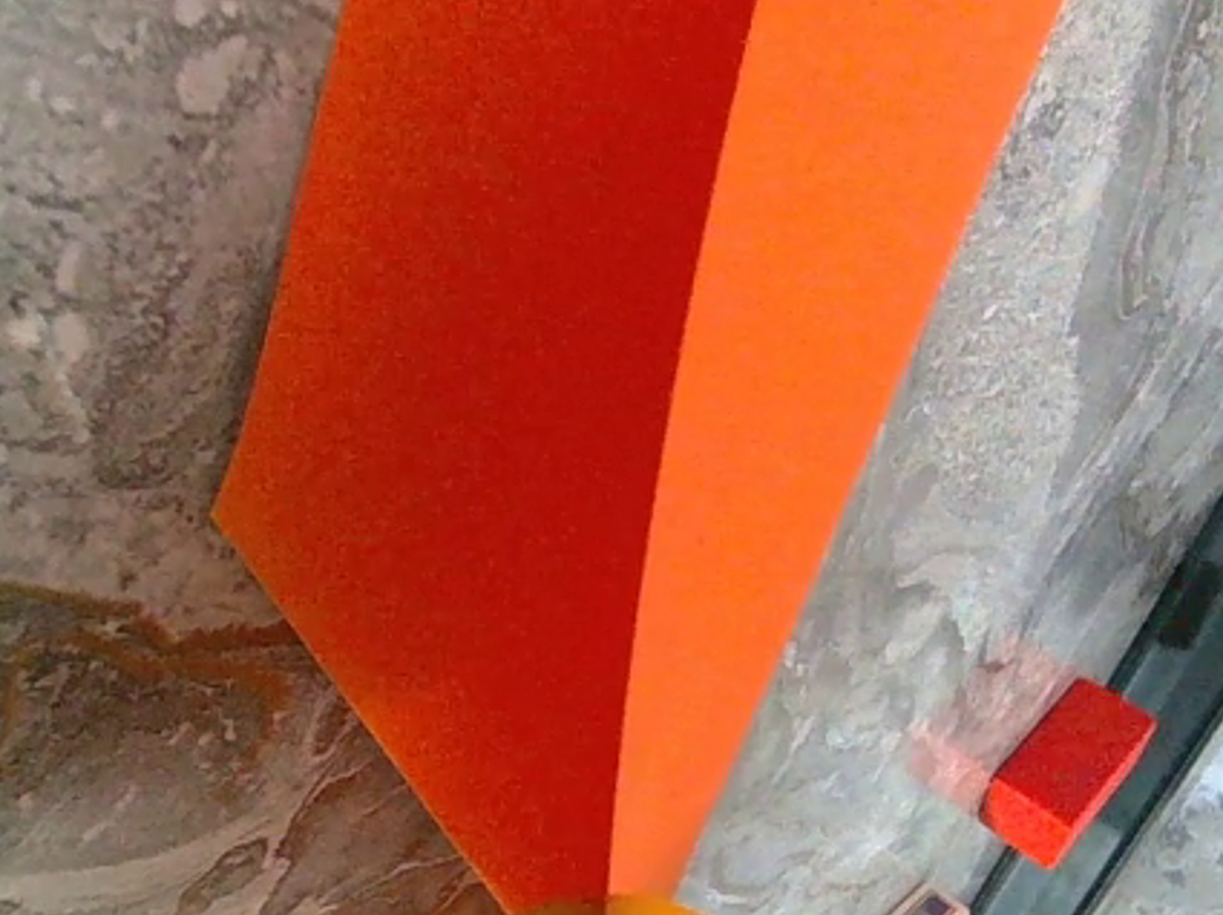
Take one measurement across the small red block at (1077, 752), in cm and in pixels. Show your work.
Actual size ≈ 6.6 cm
Opposite edges: (1005, 845), (1121, 698)
Size in the image = √((1121 - 1005)² + (845 - 698)²) = 187 px
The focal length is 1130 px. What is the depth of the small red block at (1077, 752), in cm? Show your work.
Distance = focal length · actual size / size in the image = 1130 · 6.6 / 187 = 39.9 cm
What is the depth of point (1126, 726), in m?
0.391
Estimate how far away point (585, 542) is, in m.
0.076
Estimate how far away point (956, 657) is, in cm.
26.7
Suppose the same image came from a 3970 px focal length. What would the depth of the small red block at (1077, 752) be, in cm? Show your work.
Distance = focal length · actual size / size in the image = 3970 · 6.6 / 187 = 140.1 cm
